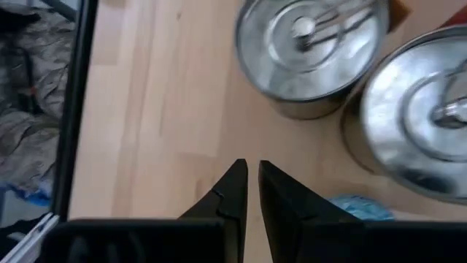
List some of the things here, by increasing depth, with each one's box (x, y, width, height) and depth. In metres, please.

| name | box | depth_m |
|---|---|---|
| metal canister | [236, 0, 153, 119] | 0.122 |
| blue patterned object | [328, 194, 67, 27] | 0.149 |

